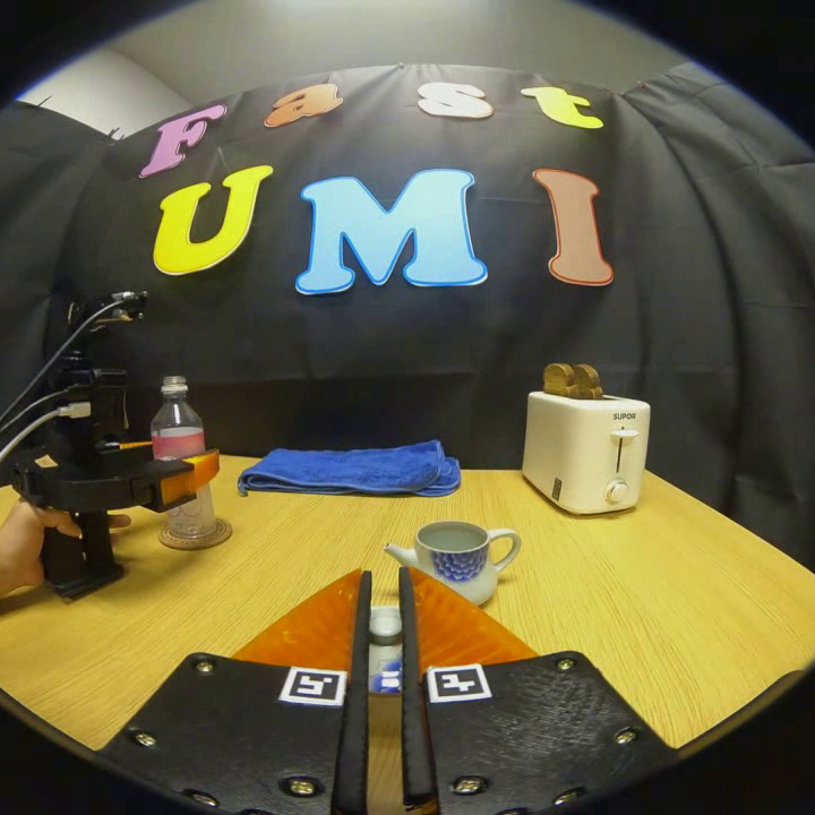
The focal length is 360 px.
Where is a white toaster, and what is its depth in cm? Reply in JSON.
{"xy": [588, 434], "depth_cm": 38.8}
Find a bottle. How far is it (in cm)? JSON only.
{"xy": [176, 422], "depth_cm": 32.4}
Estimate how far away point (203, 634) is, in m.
0.199
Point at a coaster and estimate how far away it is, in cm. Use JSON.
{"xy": [221, 533], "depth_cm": 36.6}
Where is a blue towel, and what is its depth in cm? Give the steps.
Pixel: (392, 471)
Edges: (247, 468), (459, 468)
Size in pixels = 459 − 247 = 212 px
True size ≈ 34.3 cm
Distance from the camera = focal length × true size / size in pixels = 360 × 34.3 / 212 = 58.2 cm
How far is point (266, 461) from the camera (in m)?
0.589
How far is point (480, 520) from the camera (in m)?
0.429
